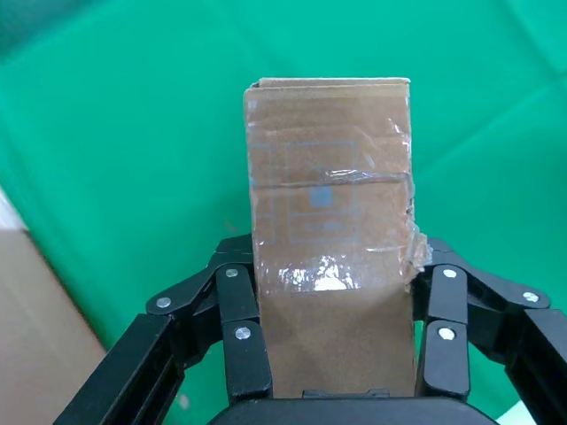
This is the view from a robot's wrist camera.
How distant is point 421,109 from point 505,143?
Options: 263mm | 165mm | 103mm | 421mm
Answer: 103mm
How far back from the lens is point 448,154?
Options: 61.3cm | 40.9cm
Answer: 40.9cm
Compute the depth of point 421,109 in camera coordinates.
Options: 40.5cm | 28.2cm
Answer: 40.5cm
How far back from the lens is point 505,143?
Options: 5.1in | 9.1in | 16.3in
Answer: 16.3in
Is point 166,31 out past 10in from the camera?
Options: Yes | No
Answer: Yes
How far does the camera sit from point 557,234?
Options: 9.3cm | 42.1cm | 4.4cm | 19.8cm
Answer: 42.1cm
